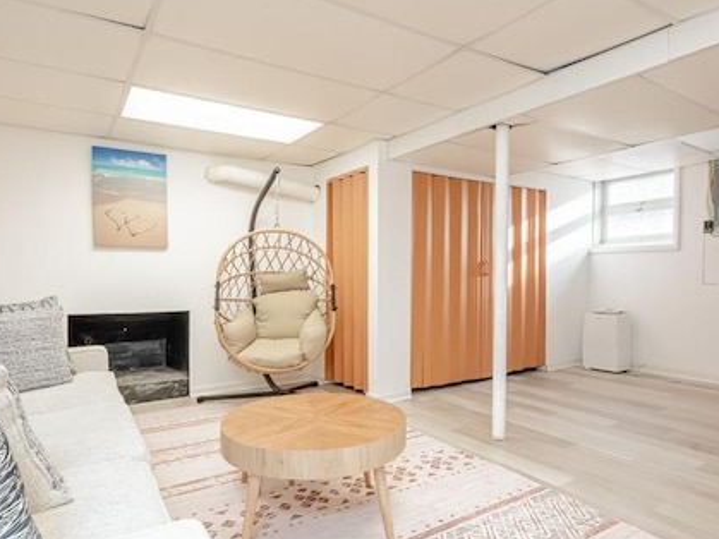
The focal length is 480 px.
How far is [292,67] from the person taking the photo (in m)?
2.73

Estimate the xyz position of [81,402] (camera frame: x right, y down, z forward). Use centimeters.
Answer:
(-135, 65, 232)

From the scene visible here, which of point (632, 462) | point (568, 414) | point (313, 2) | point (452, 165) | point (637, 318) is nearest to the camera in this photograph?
point (313, 2)

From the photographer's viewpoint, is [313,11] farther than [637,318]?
No

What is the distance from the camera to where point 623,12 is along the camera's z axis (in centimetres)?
220

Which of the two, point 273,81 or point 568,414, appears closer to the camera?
point 273,81

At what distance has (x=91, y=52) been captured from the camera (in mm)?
2560

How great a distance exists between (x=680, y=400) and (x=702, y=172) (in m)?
2.34

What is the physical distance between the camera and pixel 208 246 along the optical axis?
444 cm

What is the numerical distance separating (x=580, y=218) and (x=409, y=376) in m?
3.09

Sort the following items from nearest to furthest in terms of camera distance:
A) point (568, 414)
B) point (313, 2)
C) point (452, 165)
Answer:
point (313, 2) < point (568, 414) < point (452, 165)

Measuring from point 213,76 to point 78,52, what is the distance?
663mm

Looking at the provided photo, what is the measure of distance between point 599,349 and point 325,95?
4148 millimetres

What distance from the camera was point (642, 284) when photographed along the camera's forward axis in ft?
17.3

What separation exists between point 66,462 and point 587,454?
8.79 ft

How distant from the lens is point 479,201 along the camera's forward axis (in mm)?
4896

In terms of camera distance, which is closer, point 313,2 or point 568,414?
point 313,2

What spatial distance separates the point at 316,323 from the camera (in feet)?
13.2

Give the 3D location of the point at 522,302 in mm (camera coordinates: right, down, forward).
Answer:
(1784, 379, 5240)

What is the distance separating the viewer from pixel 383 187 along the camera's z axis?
419cm

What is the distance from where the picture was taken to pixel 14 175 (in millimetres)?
3704

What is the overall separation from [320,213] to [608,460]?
338 centimetres

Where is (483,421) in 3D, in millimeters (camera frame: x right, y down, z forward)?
(917, 1130, 3486)
